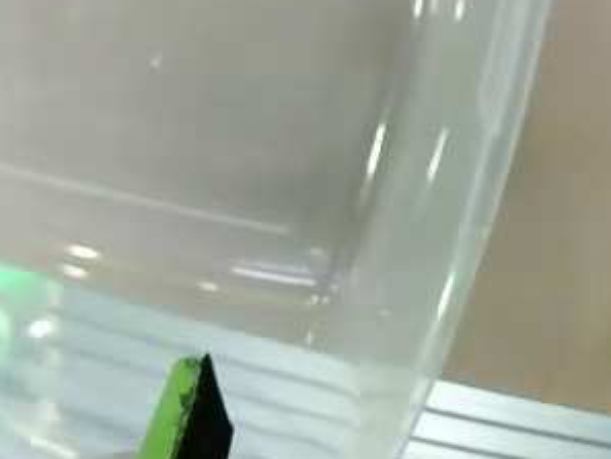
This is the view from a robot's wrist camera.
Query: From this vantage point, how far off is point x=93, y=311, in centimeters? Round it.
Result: 34
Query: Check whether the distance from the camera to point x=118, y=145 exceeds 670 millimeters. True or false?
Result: false
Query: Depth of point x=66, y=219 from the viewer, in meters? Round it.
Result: 0.30
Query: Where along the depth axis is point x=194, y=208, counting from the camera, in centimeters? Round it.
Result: 28
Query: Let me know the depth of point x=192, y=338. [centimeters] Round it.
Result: 32
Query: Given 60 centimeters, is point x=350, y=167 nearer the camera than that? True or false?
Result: true
